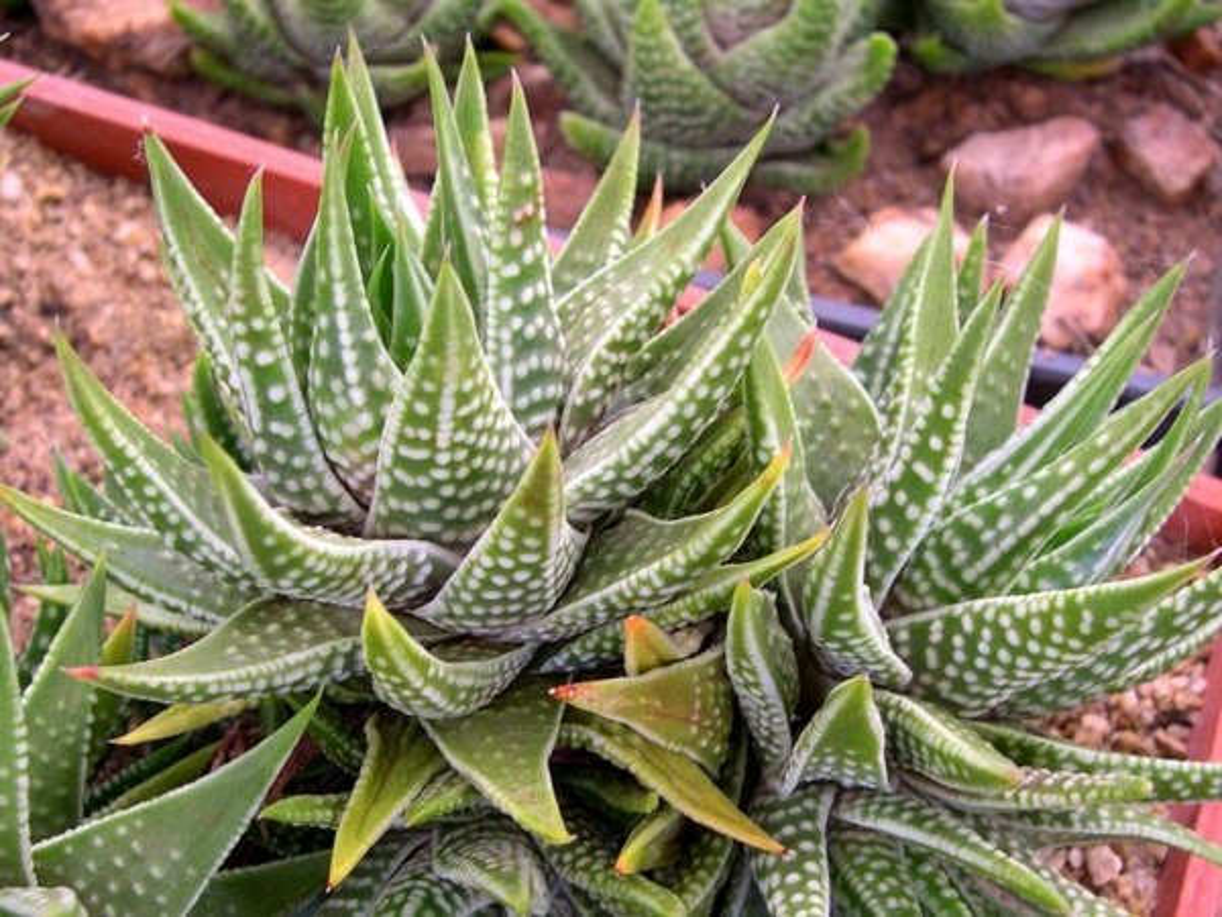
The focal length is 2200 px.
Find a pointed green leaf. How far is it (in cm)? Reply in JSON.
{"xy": [247, 657], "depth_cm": 35.7}
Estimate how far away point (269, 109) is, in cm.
70.7
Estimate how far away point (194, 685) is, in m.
0.348
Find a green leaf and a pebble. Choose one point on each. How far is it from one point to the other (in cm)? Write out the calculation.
Green leaf: at (522, 288), depth ≈ 36.6 cm
Pebble: at (1023, 166), depth ≈ 68.3 cm
Difference across the image ≈ 15.6 cm
Depth difference = 68.3 - 36.6 = 31.7 cm
Distance = √(difference across the image² + depth difference²) = √(15.6² + 31.7²) = 35.3 cm
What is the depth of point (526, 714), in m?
0.377
